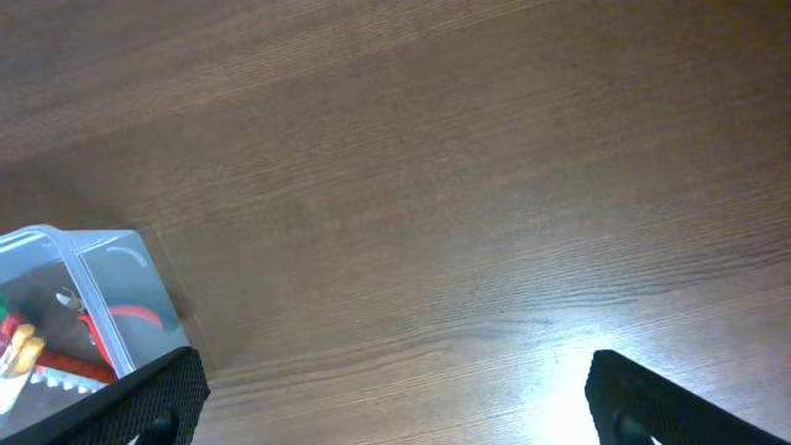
Q: The container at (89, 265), left of the hand or right of it?
A: left
Q: What's the remaining forward stroke to the container?
A: 169 millimetres
